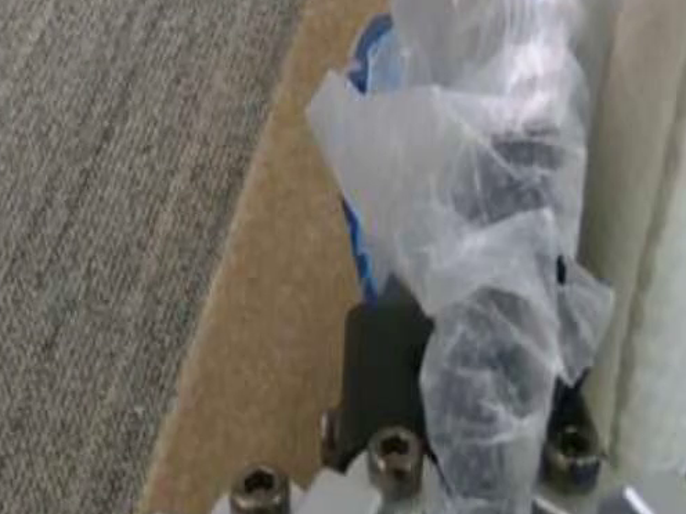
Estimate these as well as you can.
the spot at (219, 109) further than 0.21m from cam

yes

